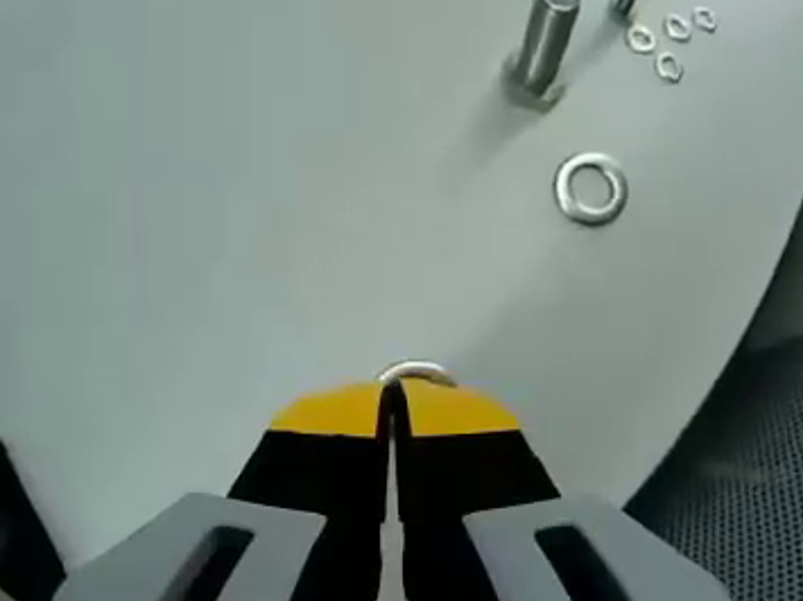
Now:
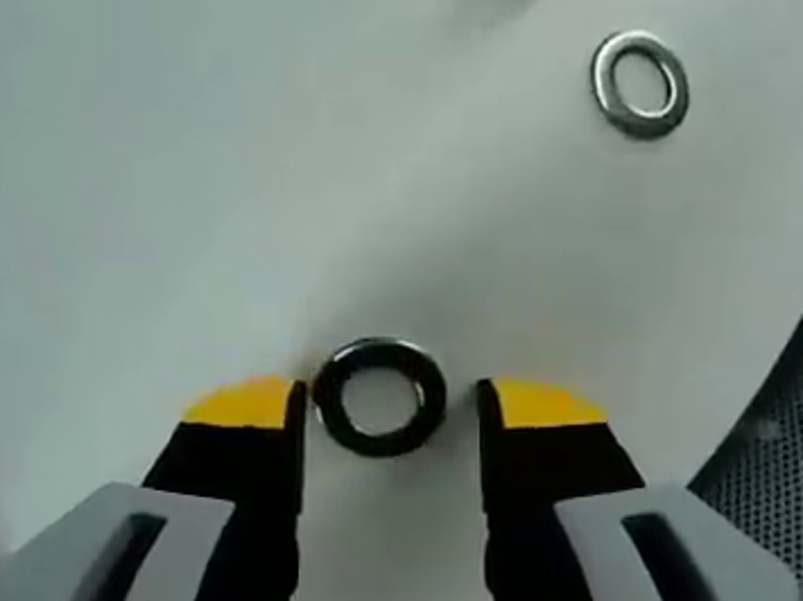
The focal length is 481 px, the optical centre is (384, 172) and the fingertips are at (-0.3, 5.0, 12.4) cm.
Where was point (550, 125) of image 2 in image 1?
[520, 229]
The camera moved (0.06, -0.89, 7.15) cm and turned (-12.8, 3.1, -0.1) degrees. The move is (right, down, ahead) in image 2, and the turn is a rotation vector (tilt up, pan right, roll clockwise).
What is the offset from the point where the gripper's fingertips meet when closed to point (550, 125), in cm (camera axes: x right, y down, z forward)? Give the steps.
Same point in image 1: (520, 229)
Lens distortion: small
With the camera's turn undone = (520, 229) rotated by (12.8, -3.1, 0.1) degrees = (492, 121)
Disparity in x = 492 − 550 = -58 px
Pixels from centre = 492 − 384 = 108 px
Depth = (focal length × move right − pixels from centre × move ahead) / disparity = (481 × 0.06 − 108 × 7.15) / (-58) = (28.86 − 772.2) / (-58) = -743.34 / (-58) = 12.8 cm
Right of the camera ≈ 4.6 cm
Down from the camera ≈ -1.3 cm
From the fingertips = (right, down, depth) − fingertips = (4.6, -1.3, 12.8) − (-0.3, 5.0, 12.4) = (4.9, -6.3, 0.4) cm
Between the fingers? no
